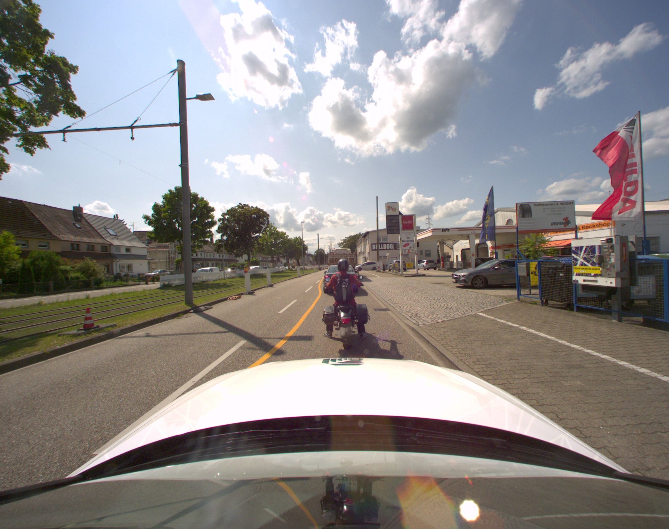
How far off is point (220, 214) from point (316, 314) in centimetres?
3895

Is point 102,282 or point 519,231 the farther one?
point 102,282

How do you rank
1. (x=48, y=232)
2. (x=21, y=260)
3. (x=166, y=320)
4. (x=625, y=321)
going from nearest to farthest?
(x=625, y=321)
(x=166, y=320)
(x=21, y=260)
(x=48, y=232)

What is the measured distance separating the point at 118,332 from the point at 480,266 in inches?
593

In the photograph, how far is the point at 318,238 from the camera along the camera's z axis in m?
70.4

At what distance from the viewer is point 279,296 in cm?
1226

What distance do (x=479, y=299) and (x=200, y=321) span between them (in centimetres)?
916

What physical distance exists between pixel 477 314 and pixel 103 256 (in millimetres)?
46262

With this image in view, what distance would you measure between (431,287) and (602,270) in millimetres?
8310

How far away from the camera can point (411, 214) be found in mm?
25749

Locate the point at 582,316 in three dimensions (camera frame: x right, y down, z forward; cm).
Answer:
(552, 120, 568)

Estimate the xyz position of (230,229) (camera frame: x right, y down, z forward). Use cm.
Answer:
(-1734, -522, 3987)

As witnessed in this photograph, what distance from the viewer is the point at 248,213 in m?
40.8

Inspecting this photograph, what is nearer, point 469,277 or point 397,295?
point 397,295

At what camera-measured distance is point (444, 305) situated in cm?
801

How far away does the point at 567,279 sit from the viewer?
21.1 ft

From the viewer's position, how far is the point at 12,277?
22.4 metres

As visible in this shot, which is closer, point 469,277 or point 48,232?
point 469,277

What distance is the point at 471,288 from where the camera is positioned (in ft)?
39.5

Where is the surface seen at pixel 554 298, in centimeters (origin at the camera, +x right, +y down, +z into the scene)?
(593, 97, 689)

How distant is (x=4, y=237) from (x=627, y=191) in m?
40.8

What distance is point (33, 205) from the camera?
31.0m

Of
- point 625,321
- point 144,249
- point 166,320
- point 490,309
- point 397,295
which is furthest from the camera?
point 144,249
